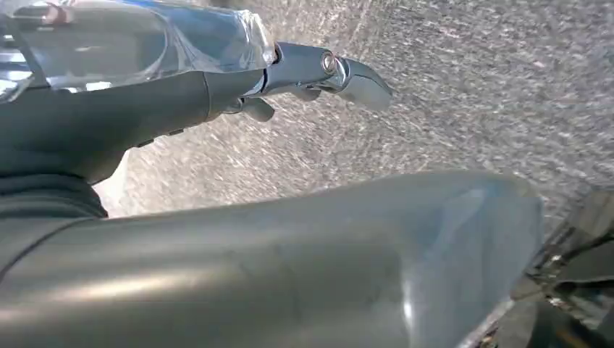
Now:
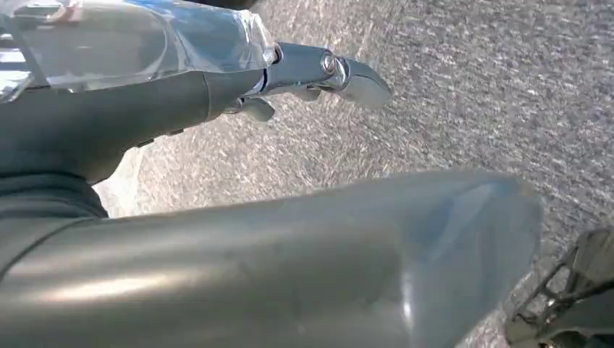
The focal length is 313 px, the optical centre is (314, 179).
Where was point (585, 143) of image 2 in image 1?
[593, 116]
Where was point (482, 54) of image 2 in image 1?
[487, 26]
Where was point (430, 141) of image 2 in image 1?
[432, 117]
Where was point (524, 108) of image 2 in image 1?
[531, 81]
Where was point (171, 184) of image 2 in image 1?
[161, 171]
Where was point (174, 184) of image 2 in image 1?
[164, 171]
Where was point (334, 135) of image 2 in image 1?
[331, 114]
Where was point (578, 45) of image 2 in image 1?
[588, 13]
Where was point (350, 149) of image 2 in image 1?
[348, 129]
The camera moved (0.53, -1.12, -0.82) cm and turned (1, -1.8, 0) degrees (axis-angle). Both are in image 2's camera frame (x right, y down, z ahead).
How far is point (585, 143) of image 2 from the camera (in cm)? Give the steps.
Match in image 1: (593, 116)
Lens distortion: small
Corrected for the turn = (593, 116) rotated by (-1, 1.8, 0) degrees = (610, 120)
Shift in x = 610 − 585 = 25 px
Pixels from centre = 610 − 314 = 296 px
Depth = (focal length × move right − pixels from centre × move ahead) / shift = (313 × 0.53 − 296 × (-0.82)) / 25 = (165.89 − (-242.72)) / 25 = 408.61 / 25 = 16.3 cm
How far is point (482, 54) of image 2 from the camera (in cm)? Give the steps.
Match in image 1: (487, 26)
Lens distortion: small
Corrected for the turn = (487, 26) rotated by (-1, 1.8, 0) degrees = (499, 30)
Shift in y = 30 − 54 = -24 px
Pixels from centre = 30 − 179 = -149 px
Depth = (focal length × move down − pixels from centre × move ahead) / shift = (313 × (-1.12) − (-149) × (-0.82)) / (-24) = (-350.56 − 122.18) / (-24) = -472.74 / (-24) = 19.7 cm
